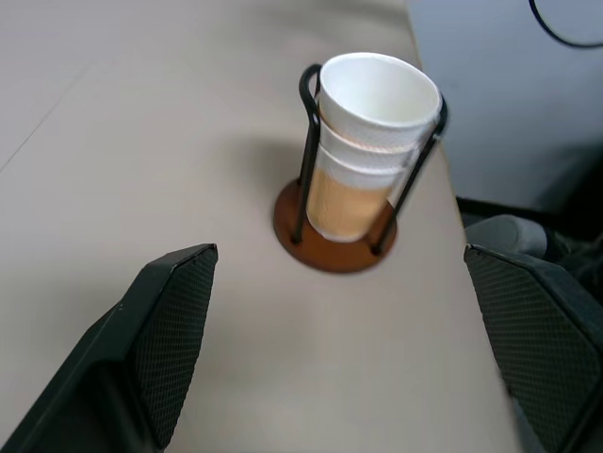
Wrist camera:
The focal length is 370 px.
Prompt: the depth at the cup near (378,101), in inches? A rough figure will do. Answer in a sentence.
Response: The range from the camera to the cup near (378,101) is 10 inches.

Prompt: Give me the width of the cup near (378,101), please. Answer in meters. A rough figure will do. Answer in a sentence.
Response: In reality, the cup near (378,101) is 0.07 meters wide.

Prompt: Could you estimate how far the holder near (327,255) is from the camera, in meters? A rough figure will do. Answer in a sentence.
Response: Relative to the camera, the holder near (327,255) sits at a depth of 0.29 meters.

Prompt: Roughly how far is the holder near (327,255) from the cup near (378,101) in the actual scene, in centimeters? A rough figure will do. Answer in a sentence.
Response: The 3D distance between the holder near (327,255) and the cup near (378,101) comes to 12 centimeters.

